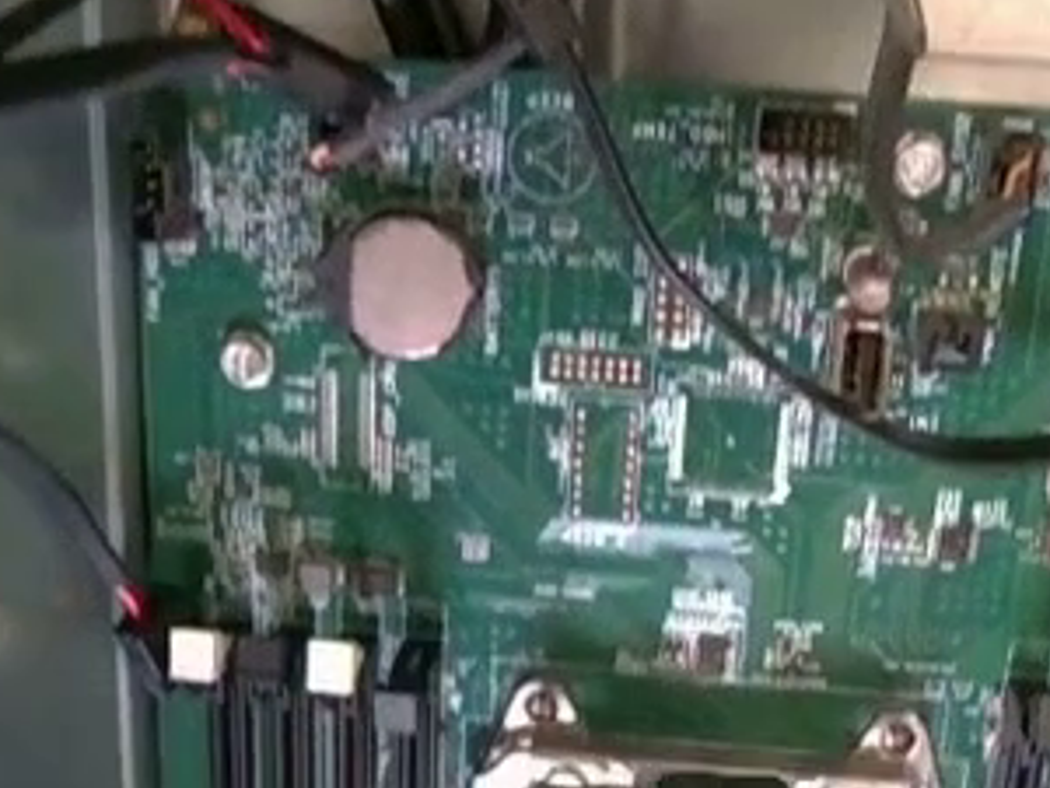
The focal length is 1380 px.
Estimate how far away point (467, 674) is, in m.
0.220
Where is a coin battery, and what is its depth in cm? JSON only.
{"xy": [404, 281], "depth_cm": 19.6}
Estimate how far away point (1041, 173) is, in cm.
18.9
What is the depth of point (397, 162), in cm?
19.7
